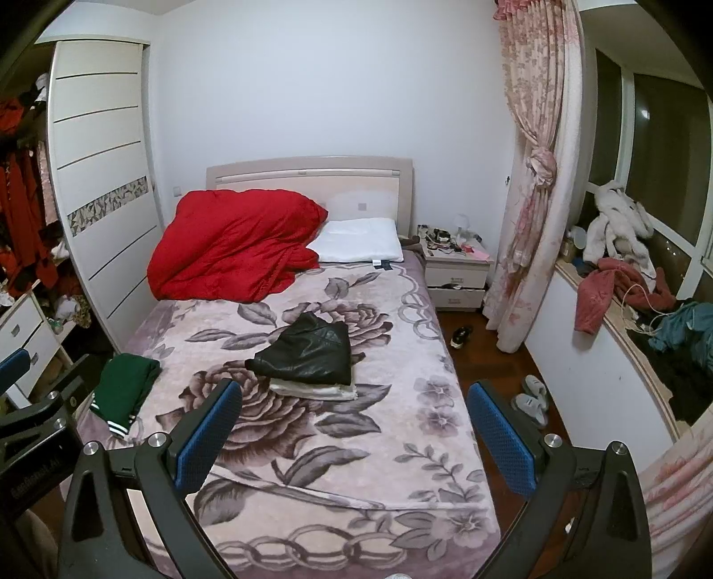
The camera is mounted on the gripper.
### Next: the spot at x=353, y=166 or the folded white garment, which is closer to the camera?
the folded white garment

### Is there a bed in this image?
yep

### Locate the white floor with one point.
can't see any white floor

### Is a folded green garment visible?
yep

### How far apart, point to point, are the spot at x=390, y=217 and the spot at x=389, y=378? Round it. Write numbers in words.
five feet

